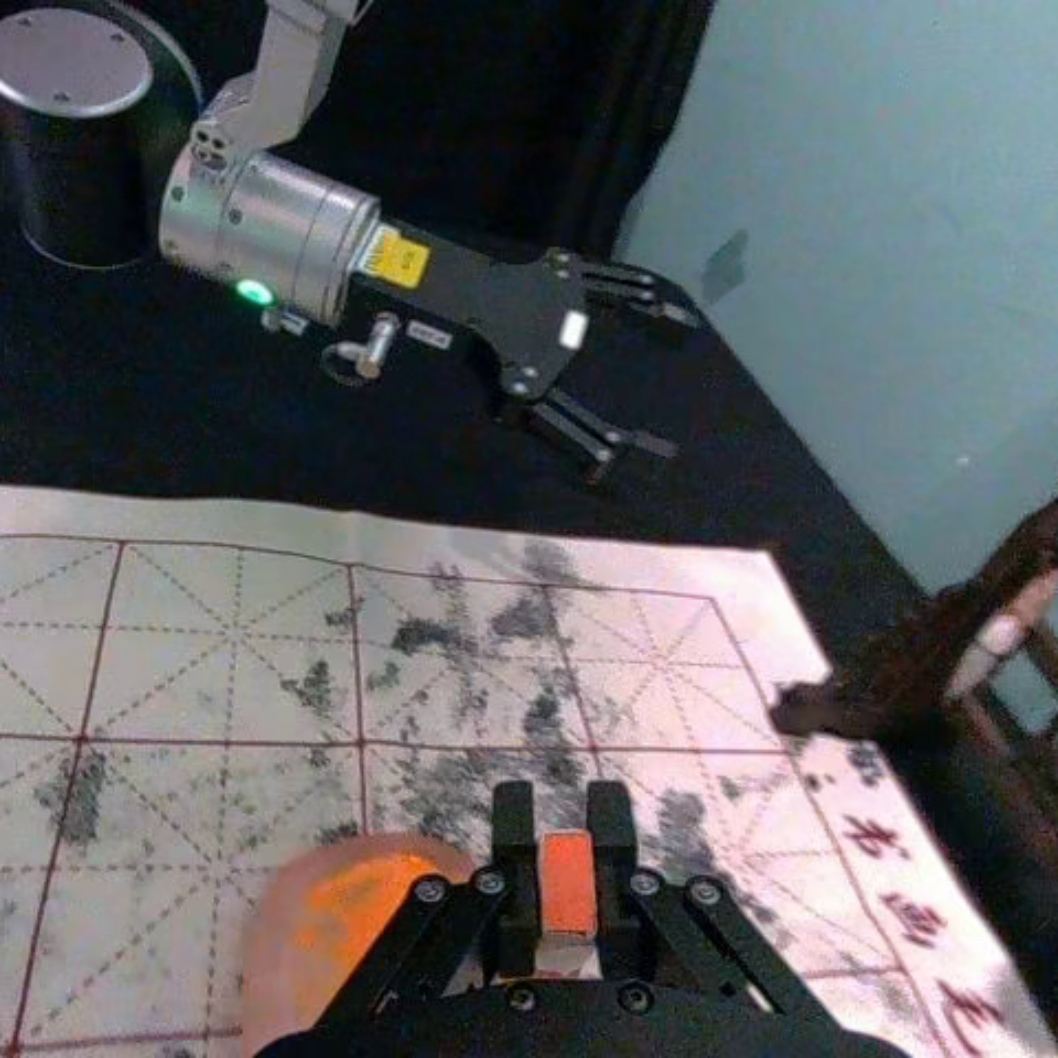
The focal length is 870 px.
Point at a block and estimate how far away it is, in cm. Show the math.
Position in the image: (567, 889)
Endpoints: (566, 832), (569, 935)
Apparent size = sqrt((569 - 566)^2 + (935 - 832)^2) = 103 px
Real size: about 1.6 cm
Distance = focal length * real size / apparent size = 870 * 1.6 / 103 = 13.5 cm
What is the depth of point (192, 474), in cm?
42.5
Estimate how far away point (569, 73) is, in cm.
87.6
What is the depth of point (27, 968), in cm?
24.5
